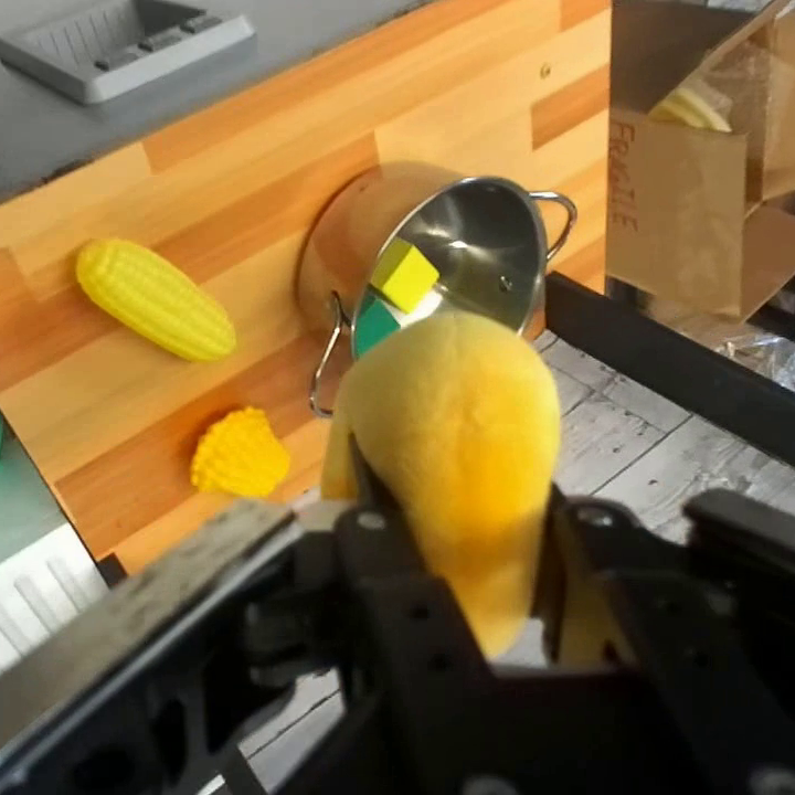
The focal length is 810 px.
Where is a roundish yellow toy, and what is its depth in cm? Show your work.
Pixel: (455, 420)
Opposite edges: (362, 359), (541, 532)
Apparent size = sqrt((541 - 362)^2 + (532 - 359)^2) = 249 px
True size ≈ 4.8 cm
Depth = focal length * true size / apparent size = 810 * 4.8 / 249 = 15.6 cm
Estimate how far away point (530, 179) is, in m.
0.503
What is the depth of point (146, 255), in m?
0.368
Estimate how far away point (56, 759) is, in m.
0.090
